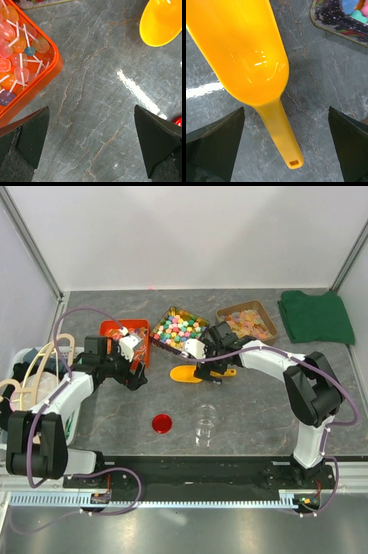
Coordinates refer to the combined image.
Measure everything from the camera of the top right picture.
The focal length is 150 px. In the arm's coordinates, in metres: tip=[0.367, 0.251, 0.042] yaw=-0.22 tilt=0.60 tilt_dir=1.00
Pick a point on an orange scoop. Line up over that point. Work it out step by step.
Orange scoop: pixel (243, 49)
Spot straight below the gripper: (286, 112)
Offset right in the image ≈ -0.036 m
Offset up in the image ≈ 0.061 m
Image right, in the arm's axes = (cos(yaw), sin(yaw)) = (cos(-0.22), sin(-0.22)) = (0.976, -0.218)
Image up, in the arm's axes = (-sin(yaw), cos(yaw)) = (0.218, 0.976)
Move = offset right × image right + offset up × image up = -0.036 × (0.976, -0.218) + 0.061 × (0.218, 0.976) = (-0.022, 0.067) m
Goal = tip + move = (0.367, 0.251) + (-0.022, 0.067) = (0.345, 0.318) m
Distance to move = √((-0.022)² + 0.067²) = 0.071 m
Lined up before the move (within 0.02 m)? 0.071 ≥ 0.02, so no
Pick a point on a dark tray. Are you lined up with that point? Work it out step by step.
Dark tray: pixel (349, 28)
Spot straight below the gripper: (286, 112)
Offset right in the image ≈ 0.054 m
Offset up in the image ≈ 0.078 m
Image right, in the arm's axes = (cos(yaw), sin(yaw)) = (cos(-0.22), sin(-0.22)) = (0.976, -0.218)
Image up, in the arm's axes = (-sin(yaw), cos(yaw)) = (0.218, 0.976)
Move = offset right × image right + offset up × image up = 0.054 × (0.976, -0.218) + 0.078 × (0.218, 0.976) = (0.070, 0.064) m
Goal = tip + move = (0.367, 0.251) + (0.070, 0.064) = (0.437, 0.315) m
Distance to move = √(0.070² + 0.064²) = 0.095 m
Lined up (within 0.02 m)? 0.095 ≥ 0.02, so no
